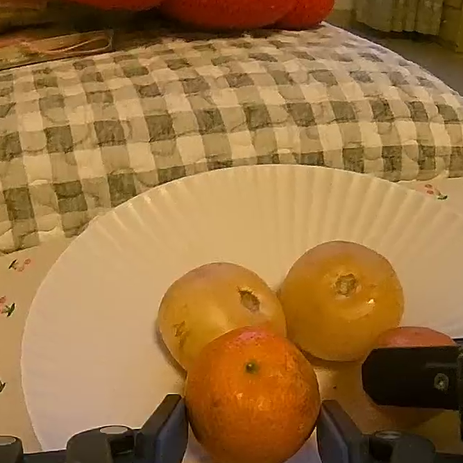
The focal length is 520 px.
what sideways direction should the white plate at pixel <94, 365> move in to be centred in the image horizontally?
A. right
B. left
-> A. right
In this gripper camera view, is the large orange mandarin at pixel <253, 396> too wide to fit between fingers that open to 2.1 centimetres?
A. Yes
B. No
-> A. Yes
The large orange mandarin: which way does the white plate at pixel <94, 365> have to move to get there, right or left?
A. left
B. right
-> B. right
